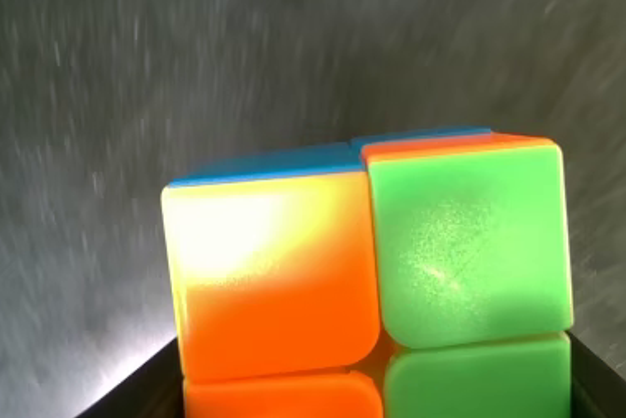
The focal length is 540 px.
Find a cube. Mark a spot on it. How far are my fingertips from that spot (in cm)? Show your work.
Where the fingertips would meet: pixel (383, 323), depth ≈ 9.9 cm
Cube: pixel (468, 194), depth ≈ 7.6 cm
Forward = object depth - fingertip depth = 7.6 - 9.9 = -2.3 cm
Right of the fingertips ≈ 1.2 cm
Down from the fingertips ≈ -2.5 cm
Straight-line distance = √(forward² + right² + down²) = √((-2.3)² + 1.2² + (-2.5)²) = 3.6 cm
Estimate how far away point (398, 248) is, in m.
0.07
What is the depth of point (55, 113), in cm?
17.3
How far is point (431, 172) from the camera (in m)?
0.08
